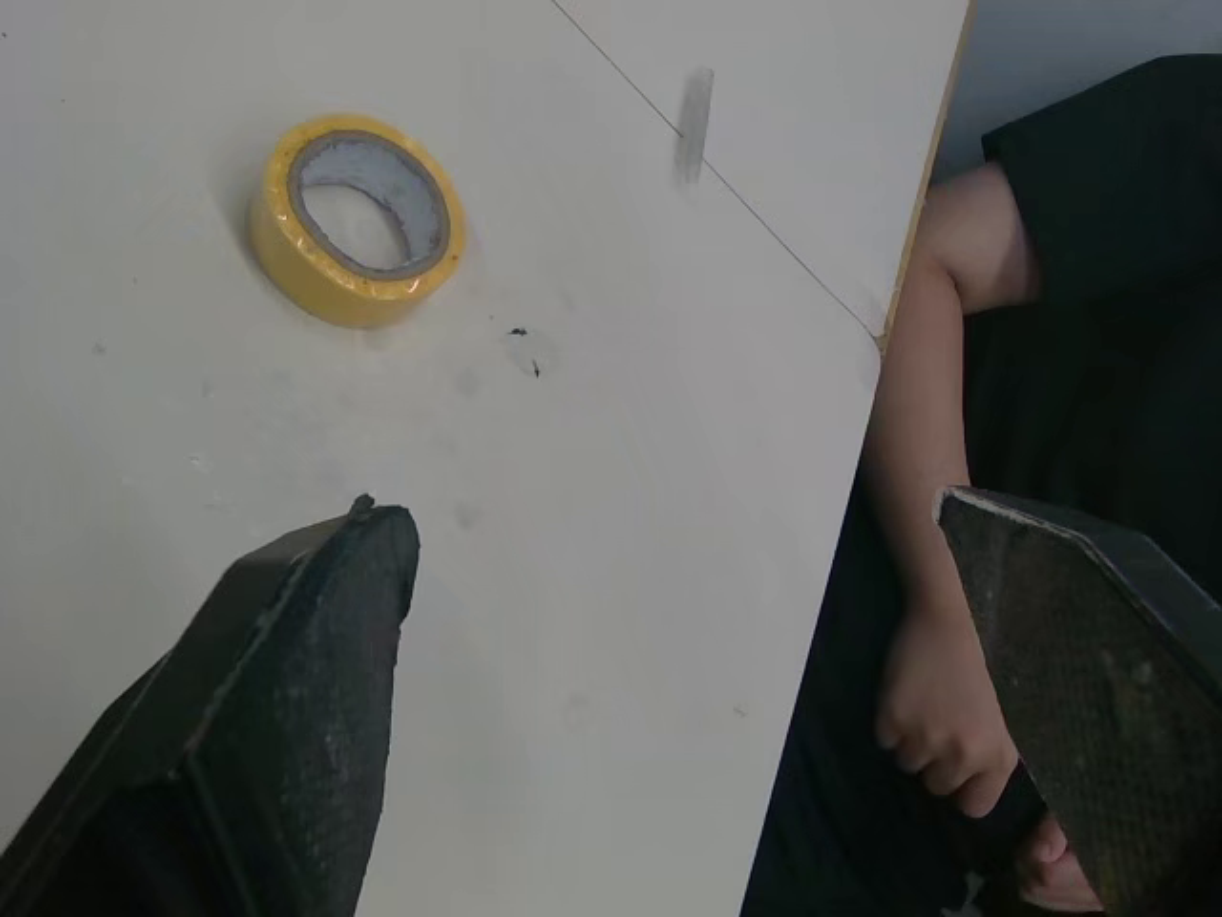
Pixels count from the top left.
Would the yellow tape roll at [354, 151] go between two walls 2.4 centimeters apart? Yes or no? No.
Estimate depth: the yellow tape roll at [354, 151]. Report lengths in centimetres. Leave out the unit. 18.3
